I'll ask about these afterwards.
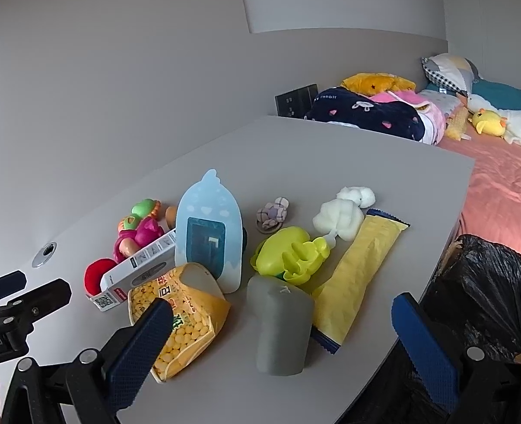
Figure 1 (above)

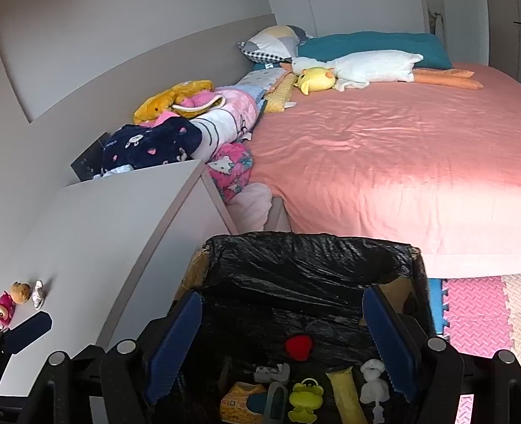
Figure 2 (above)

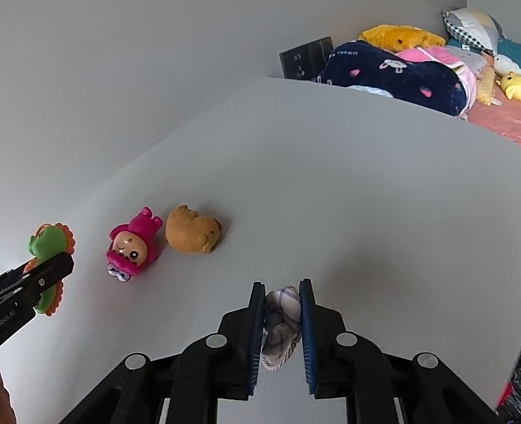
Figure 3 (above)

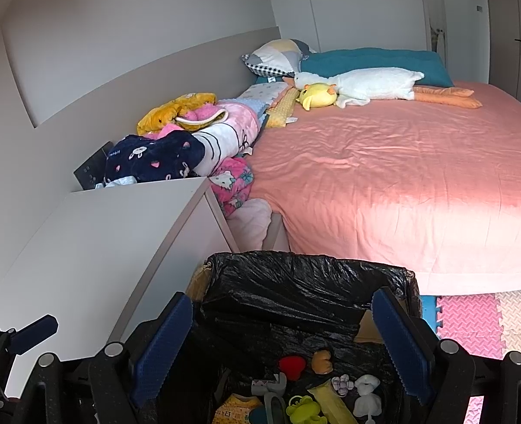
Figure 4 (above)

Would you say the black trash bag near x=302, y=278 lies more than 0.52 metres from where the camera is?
No.
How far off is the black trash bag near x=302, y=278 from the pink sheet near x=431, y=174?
0.639 metres.
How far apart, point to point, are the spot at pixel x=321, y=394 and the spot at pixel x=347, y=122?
1.074 metres.
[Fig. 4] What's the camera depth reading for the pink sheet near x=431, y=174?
0.717 metres.
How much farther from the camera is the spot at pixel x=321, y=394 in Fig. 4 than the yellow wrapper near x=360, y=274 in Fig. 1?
0.170 metres.
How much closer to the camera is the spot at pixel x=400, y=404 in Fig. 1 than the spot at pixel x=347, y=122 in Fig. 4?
0.927 metres.
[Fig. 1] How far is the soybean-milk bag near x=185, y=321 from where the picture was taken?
0.183 metres.
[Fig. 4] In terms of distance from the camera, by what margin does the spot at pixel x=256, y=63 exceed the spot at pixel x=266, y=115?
0.340 metres.
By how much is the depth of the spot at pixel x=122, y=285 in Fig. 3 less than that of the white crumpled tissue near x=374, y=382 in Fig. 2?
0.109 metres.
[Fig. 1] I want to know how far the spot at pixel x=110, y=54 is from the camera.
0.352 metres.
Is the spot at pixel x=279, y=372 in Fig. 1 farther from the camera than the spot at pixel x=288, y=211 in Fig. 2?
No.
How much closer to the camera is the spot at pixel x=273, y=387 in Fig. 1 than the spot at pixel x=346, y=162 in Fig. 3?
0.092 metres.
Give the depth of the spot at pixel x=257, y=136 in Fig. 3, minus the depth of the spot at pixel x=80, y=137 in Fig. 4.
-0.312 metres.
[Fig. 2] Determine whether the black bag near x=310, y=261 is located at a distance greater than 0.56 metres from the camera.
No.
